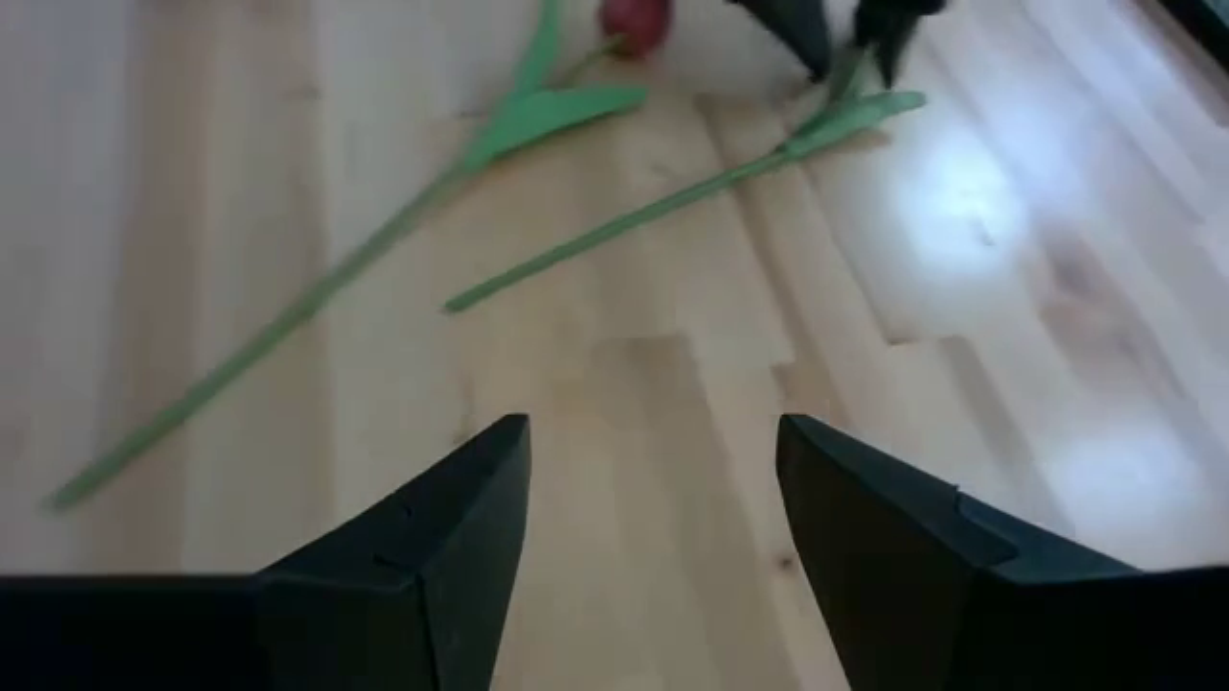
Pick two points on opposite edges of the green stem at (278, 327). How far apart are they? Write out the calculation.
Actual span ≈ 18.6 cm
Edge pixels: (55, 510), (466, 173)
Span in the image = sqrt((466 - 55)^2 + (510 - 173)^2) = 531 px
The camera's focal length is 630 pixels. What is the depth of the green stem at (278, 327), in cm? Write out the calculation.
Depth = focal length * actual span / span in the image = 630 * 18.6 / 531 = 22.1 cm
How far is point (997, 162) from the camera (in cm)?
34.3
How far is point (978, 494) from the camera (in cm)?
24.5
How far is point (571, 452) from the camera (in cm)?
22.6
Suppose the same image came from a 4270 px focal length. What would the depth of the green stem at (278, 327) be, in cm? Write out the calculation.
Depth = focal length * actual span / span in the image = 4270 * 18.6 / 531 = 149.6 cm
